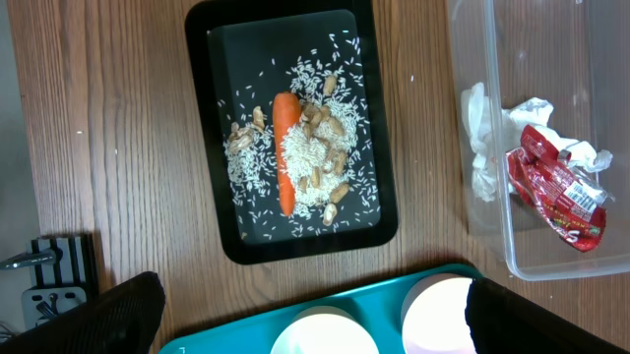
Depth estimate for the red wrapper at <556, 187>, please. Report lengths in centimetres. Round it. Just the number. 30
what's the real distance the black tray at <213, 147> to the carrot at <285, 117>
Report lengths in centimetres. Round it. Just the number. 9
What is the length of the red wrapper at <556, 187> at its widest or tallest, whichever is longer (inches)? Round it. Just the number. 5
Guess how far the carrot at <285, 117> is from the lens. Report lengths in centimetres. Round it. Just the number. 33
